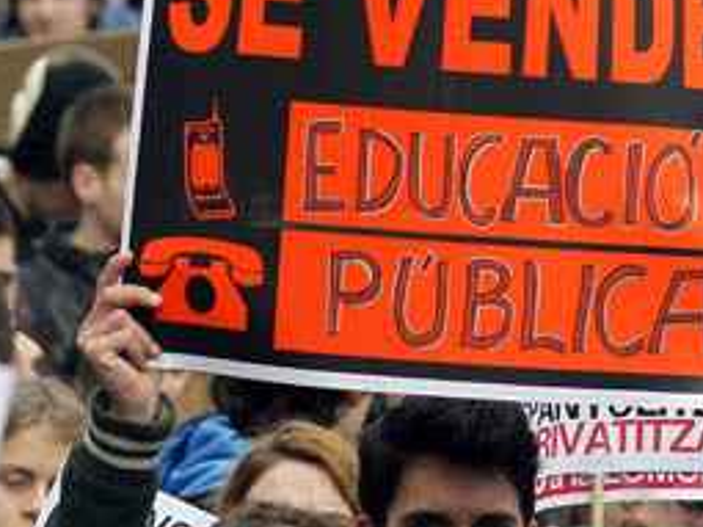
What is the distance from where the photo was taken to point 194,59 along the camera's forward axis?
14159 millimetres

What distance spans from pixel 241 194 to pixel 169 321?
29 cm

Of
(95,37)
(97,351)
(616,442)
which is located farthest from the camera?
(95,37)

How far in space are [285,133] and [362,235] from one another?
201mm

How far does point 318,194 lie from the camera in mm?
14041

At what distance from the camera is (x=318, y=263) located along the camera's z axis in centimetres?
1399

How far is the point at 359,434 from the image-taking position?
15.9 metres

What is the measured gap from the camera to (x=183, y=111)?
14.1m

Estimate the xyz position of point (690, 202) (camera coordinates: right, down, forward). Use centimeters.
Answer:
(49, -9, 1395)

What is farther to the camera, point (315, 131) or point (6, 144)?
point (6, 144)

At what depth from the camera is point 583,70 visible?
46.2ft

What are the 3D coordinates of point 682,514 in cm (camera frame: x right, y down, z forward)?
(60, 46, 1739)

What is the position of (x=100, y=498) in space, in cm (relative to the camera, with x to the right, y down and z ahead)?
(-35, 33, 1352)

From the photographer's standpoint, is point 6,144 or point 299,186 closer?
point 299,186

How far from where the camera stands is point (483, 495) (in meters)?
14.0

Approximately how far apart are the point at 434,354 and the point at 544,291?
0.69 feet

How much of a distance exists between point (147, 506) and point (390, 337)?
1.61 ft

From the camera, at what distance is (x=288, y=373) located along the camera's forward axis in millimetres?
13901

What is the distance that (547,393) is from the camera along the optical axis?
1377 cm

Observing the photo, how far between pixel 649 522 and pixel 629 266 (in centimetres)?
367

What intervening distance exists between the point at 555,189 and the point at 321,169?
0.35 m

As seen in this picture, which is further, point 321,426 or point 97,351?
point 321,426

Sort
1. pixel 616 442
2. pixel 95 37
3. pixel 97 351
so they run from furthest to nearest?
pixel 95 37 → pixel 616 442 → pixel 97 351
